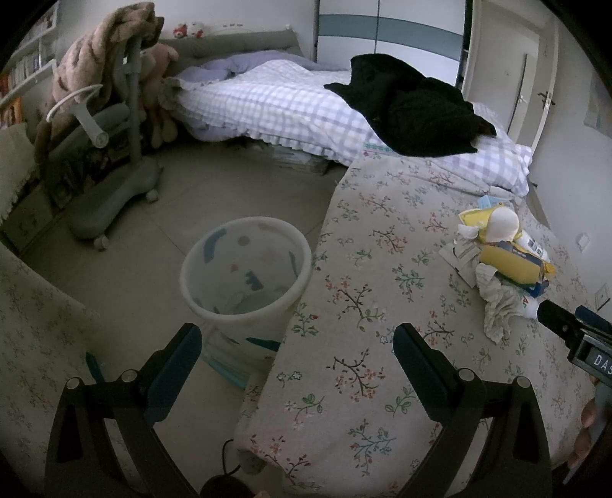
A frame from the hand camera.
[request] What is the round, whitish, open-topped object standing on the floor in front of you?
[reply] A bin
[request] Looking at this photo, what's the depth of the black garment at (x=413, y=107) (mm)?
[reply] It's roughly 434 mm from the lens.
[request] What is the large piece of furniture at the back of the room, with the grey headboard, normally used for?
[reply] Sleeping
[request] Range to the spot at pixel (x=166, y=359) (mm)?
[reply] About 71 mm.
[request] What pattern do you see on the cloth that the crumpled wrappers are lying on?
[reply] It has a pattern of small floral sprigs on a pale background.
